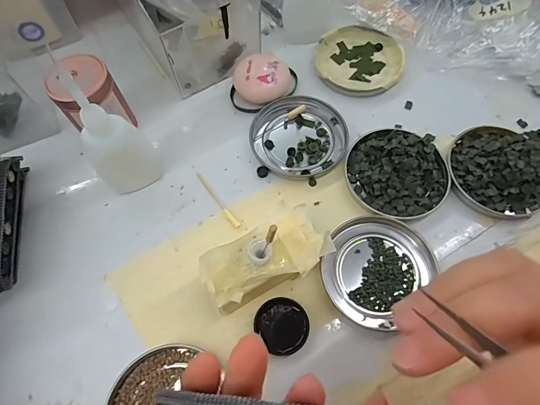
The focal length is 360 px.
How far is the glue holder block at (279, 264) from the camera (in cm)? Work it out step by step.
Edge pixels: (210, 293), (328, 232)
Real size ≈ 8.9 cm
Size in pixels = sqrt((328 - 210)^2 + (293 - 232)^2) = 133 px
Depth = focal length * real size / size in pixels = 360 * 8.9 / 133 = 24.1 cm
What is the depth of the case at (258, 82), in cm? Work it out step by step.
Edge pixels: (232, 78), (291, 78)
Real size ≈ 5.2 cm
Size in pixels = 291 - 232 = 59 px
Depth = focal length * real size / size in pixels = 360 * 5.2 / 59 = 31.7 cm
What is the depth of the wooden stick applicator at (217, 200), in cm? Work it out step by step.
Edge pixels: (196, 175), (239, 227)
Real size ≈ 5.3 cm
Size in pixels = sqrt((239 - 196)^2 + (227 - 175)^2) = 67 px
Depth = focal length * real size / size in pixels = 360 * 5.3 / 67 = 28.5 cm
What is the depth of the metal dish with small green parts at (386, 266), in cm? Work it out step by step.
Edge pixels: (405, 223), (340, 313)
Real size ≈ 7.8 cm
Size in pixels = sqrt((405 - 340)^2 + (313 - 223)^2) = 111 px
Depth = focal length * real size / size in pixels = 360 * 7.8 / 111 = 25.3 cm
